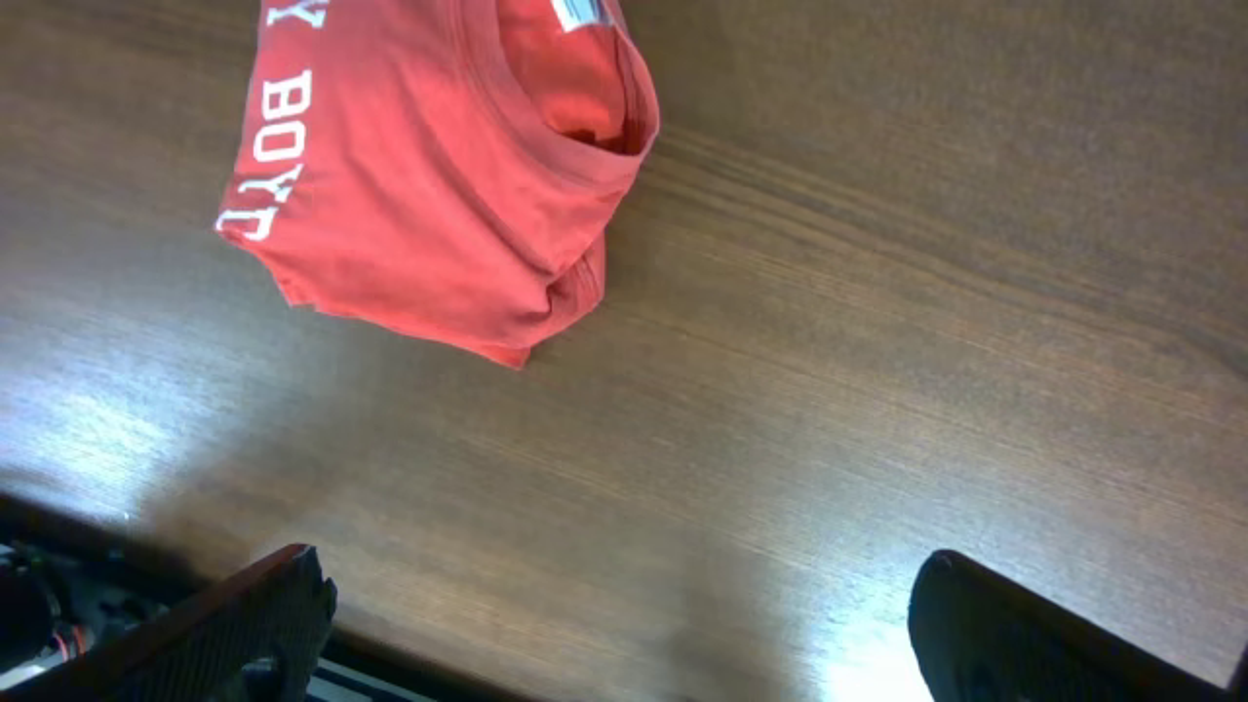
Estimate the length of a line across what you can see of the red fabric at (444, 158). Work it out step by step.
Real size ≈ 20.6 cm
Edges: (246, 118), (622, 195)
Size in pixels = √((622 - 246)² + (195 - 118)²) = 384 px
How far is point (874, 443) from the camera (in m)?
0.355
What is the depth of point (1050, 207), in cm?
33.5
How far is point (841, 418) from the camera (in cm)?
35.6
